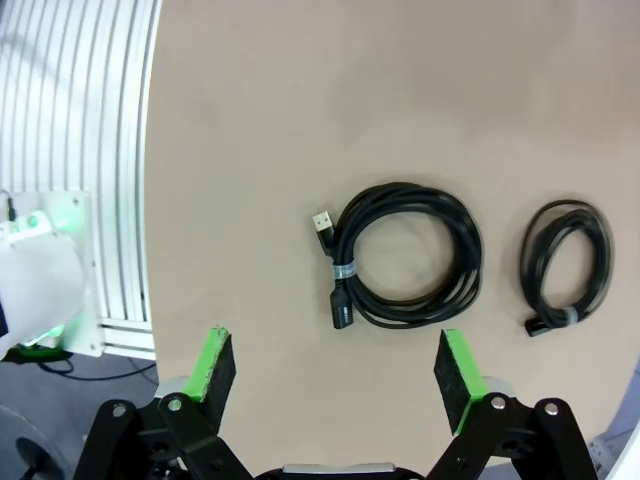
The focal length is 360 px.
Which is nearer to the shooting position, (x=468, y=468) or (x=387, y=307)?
(x=468, y=468)

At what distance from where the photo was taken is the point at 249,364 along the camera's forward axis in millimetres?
314

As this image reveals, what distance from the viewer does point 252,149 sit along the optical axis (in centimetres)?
27.9

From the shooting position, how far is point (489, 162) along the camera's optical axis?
0.29 m

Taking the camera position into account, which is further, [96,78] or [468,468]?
[96,78]

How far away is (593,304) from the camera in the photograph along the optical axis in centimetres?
30.6

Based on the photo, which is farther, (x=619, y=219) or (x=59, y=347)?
(x=59, y=347)

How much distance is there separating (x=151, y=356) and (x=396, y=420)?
0.35 meters

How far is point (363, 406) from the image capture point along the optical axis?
328 mm

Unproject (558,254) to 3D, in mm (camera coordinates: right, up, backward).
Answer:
(235, -13, -306)

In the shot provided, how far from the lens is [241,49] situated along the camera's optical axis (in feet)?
0.86

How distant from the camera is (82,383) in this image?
4.602 feet

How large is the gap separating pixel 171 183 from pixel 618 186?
44.2 centimetres

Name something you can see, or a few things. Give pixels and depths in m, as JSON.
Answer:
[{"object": "USB coil", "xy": [406, 256], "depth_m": 0.300}, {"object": "small coil", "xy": [567, 265], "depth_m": 0.309}]

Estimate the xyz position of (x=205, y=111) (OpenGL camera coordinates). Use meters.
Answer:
(-0.092, 0.104, -0.271)

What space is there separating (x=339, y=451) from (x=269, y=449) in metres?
0.07

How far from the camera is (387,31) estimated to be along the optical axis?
10.37 inches

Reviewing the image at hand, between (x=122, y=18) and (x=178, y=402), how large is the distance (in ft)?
1.65
